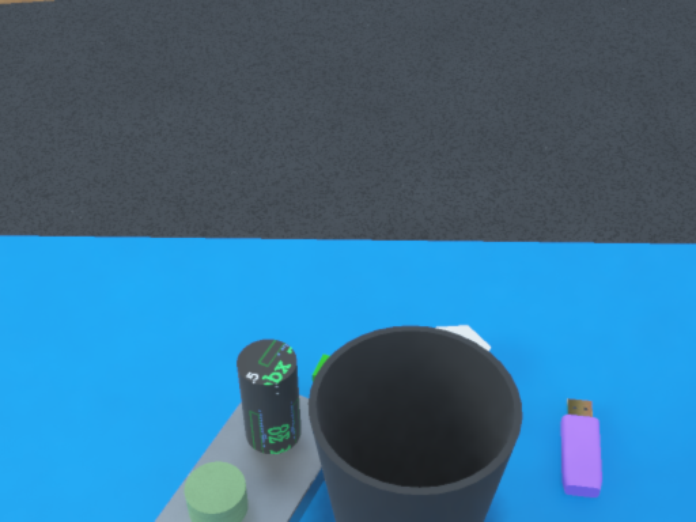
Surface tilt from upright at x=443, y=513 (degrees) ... 7
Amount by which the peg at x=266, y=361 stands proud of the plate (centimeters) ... 5.0
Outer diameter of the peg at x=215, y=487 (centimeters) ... 2.7
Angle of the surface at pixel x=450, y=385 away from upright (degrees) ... 7
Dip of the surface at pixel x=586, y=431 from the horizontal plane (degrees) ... 0
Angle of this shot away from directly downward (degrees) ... 47
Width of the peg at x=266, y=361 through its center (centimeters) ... 2.7
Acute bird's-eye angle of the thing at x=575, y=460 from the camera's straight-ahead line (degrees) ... 9
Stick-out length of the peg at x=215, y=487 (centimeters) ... 1.5
